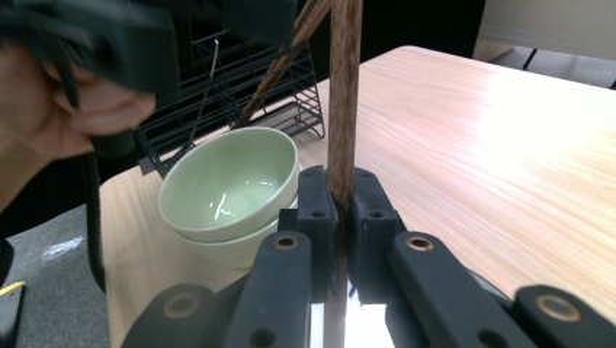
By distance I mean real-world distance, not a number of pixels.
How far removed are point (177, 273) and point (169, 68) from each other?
25.2 centimetres

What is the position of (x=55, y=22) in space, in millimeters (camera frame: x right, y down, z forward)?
(-82, -49, 102)

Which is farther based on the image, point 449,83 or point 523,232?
point 449,83

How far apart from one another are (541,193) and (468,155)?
0.079m

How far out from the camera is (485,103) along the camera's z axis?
1.362 feet

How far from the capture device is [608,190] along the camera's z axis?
27.6cm

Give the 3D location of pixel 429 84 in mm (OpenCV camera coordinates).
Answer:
(188, -135, 483)

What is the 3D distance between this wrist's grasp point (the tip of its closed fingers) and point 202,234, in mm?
143

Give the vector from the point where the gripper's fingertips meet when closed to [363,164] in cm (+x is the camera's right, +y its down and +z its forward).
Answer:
(5.7, -1.6, 25.6)

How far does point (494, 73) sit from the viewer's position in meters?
0.472

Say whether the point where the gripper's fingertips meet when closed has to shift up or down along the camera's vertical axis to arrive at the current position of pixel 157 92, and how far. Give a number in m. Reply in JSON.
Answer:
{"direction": "up", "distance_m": 0.032}

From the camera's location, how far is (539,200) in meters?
0.282

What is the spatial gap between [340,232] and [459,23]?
1.446 meters

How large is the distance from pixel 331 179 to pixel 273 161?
21.6 cm

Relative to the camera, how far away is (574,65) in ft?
5.494

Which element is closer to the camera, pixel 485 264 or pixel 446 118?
pixel 485 264

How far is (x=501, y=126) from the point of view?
0.372 meters

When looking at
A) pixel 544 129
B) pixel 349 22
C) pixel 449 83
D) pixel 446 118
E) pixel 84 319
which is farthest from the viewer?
pixel 84 319

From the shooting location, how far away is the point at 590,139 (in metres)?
0.327

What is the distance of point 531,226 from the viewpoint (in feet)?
0.863

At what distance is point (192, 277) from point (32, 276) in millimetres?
1404

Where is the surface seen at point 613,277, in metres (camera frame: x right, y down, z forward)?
(0.215, 0.074, 0.221)

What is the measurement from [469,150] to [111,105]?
34.1 centimetres

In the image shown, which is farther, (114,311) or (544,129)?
(544,129)

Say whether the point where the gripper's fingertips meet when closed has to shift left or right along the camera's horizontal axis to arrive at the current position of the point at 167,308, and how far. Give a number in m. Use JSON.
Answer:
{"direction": "left", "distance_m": 0.033}

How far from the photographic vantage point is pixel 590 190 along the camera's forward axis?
0.280 m

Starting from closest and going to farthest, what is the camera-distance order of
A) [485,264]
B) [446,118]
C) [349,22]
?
[349,22] < [485,264] < [446,118]
